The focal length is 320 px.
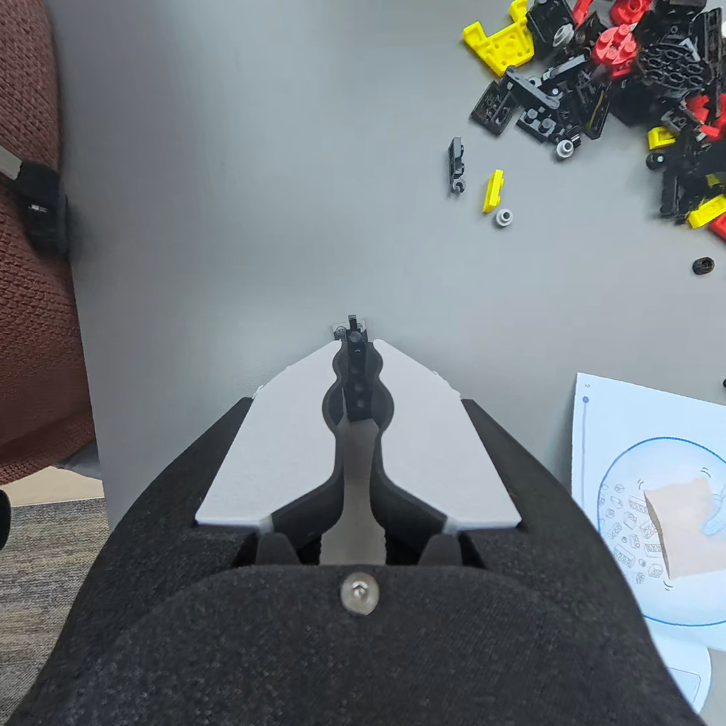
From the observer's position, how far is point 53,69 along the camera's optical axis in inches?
5.71

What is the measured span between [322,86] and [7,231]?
5.66 inches

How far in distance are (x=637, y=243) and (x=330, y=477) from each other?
7.31 inches

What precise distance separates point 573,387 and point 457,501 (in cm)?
12.9

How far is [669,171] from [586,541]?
7.16 inches

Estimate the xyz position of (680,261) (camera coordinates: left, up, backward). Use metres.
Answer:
(-0.154, 0.049, -0.161)

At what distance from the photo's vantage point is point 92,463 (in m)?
0.282

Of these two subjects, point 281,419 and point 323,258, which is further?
point 323,258

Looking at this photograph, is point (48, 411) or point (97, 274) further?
point (48, 411)

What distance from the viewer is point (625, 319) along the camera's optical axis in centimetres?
16.1

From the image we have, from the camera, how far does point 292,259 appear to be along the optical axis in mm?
156

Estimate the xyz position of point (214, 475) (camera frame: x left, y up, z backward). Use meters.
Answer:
(0.033, -0.025, -0.070)

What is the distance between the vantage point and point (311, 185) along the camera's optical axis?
6.10 inches

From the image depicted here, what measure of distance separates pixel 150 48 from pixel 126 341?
135 mm

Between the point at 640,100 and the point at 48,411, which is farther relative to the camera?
the point at 48,411

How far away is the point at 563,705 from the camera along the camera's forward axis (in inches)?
1.53

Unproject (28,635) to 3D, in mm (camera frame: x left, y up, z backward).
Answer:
(942, -766, -876)

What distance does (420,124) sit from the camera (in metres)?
0.155

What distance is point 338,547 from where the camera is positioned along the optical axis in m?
0.162

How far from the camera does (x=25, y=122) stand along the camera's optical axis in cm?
13.1

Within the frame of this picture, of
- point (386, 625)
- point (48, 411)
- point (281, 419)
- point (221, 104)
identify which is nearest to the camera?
point (386, 625)

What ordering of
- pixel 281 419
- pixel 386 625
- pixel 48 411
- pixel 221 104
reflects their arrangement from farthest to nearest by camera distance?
pixel 48 411
pixel 221 104
pixel 281 419
pixel 386 625

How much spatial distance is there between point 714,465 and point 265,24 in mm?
297
